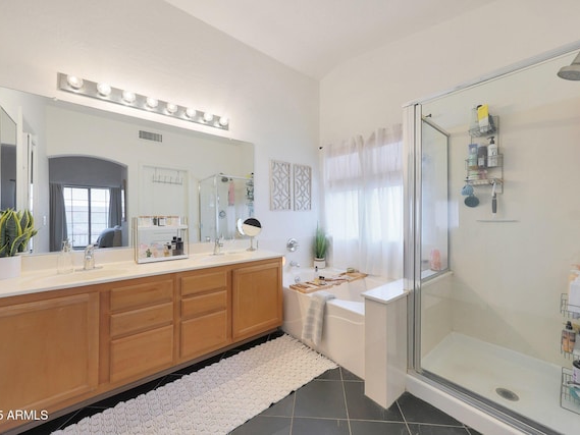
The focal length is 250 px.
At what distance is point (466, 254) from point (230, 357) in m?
2.29

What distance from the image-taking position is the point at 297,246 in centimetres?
327

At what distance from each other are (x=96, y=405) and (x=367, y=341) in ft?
5.90

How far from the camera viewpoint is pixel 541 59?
128 centimetres

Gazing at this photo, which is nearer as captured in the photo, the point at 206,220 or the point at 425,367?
the point at 425,367

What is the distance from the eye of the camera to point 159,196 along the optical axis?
2.30 metres

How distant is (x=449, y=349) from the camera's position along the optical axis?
1976 millimetres

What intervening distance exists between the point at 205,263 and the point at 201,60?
2.04 m

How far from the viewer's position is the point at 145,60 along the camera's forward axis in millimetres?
2269

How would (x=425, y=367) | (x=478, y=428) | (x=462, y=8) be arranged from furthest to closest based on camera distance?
1. (x=462, y=8)
2. (x=425, y=367)
3. (x=478, y=428)

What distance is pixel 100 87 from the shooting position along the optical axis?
2.03m

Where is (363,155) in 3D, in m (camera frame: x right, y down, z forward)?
(0.90, -0.75, 2.98)

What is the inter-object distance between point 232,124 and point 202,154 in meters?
0.52

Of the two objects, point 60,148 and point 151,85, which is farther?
point 151,85

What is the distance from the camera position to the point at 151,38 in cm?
230

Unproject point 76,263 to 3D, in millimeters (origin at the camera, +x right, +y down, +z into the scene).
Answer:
(-1612, 350, 1968)

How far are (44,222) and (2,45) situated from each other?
1.20 meters

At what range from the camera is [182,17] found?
2442 millimetres

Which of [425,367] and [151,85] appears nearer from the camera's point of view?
[425,367]

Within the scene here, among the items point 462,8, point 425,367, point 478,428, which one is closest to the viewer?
point 478,428

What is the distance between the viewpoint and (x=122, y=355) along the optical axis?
5.46 feet

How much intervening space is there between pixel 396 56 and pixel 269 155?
179 centimetres

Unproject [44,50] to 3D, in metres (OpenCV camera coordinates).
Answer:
(-1.76, -1.20, 1.88)
